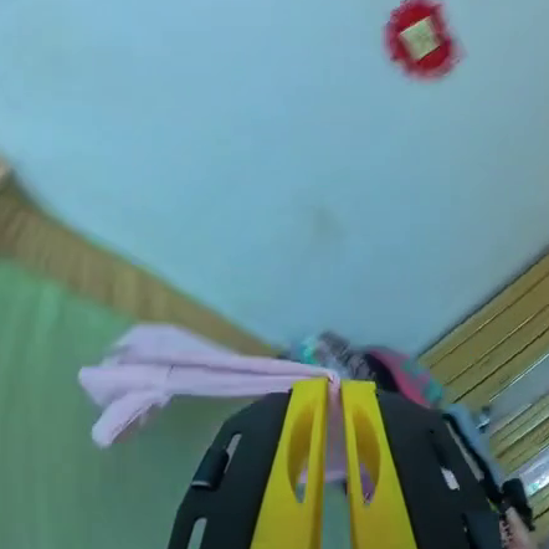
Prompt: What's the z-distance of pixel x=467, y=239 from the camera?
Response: 1.60 meters

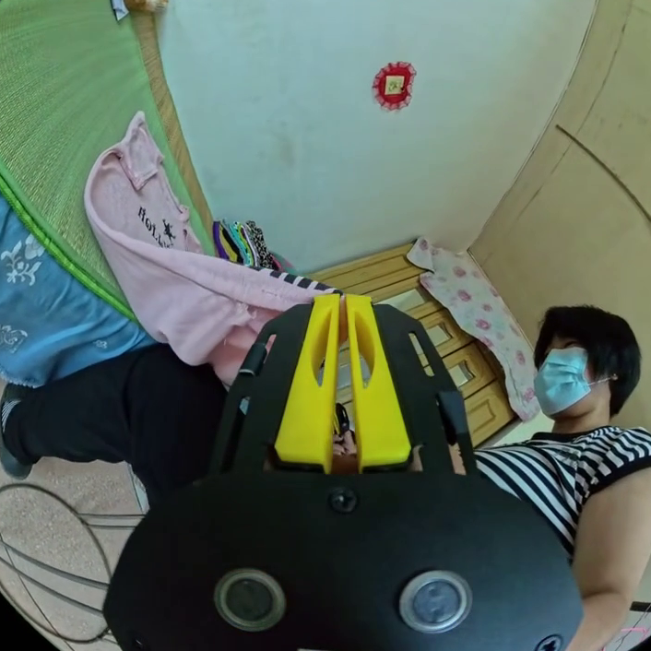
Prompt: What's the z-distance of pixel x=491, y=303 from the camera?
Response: 2.31 meters

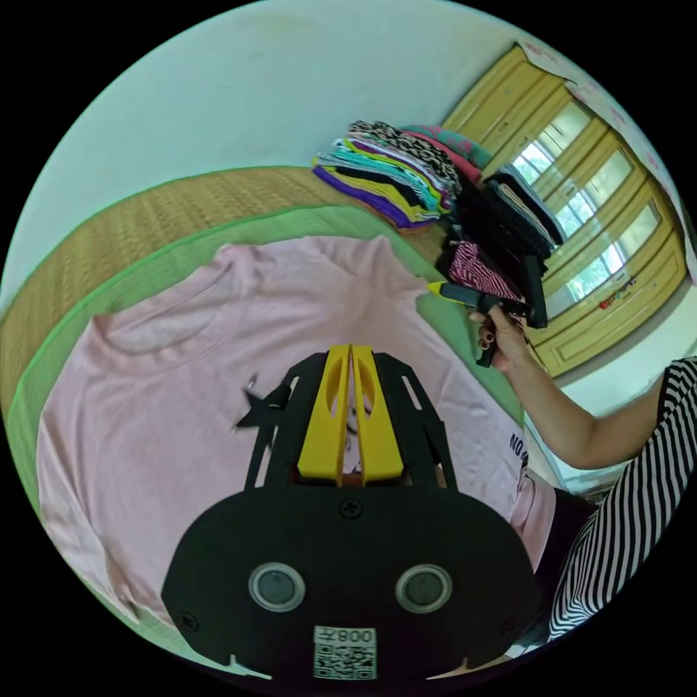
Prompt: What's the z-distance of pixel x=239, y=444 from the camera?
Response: 0.18 meters

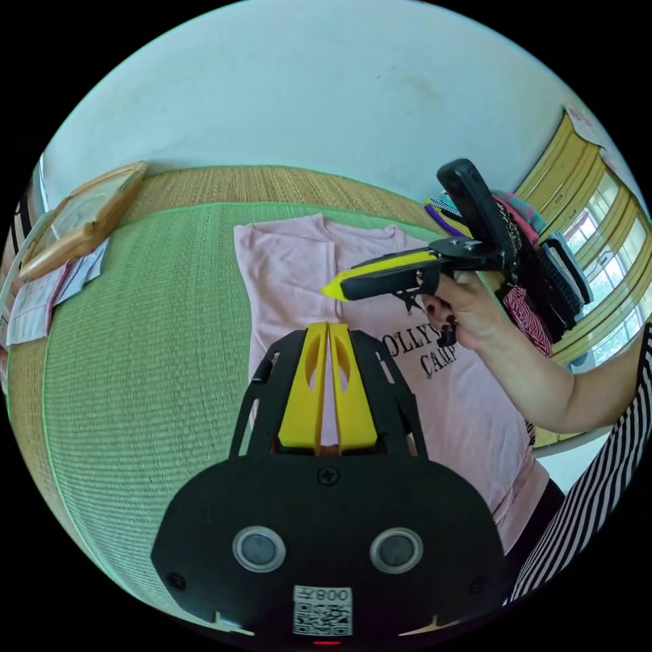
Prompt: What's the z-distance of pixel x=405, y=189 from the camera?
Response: 0.73 meters

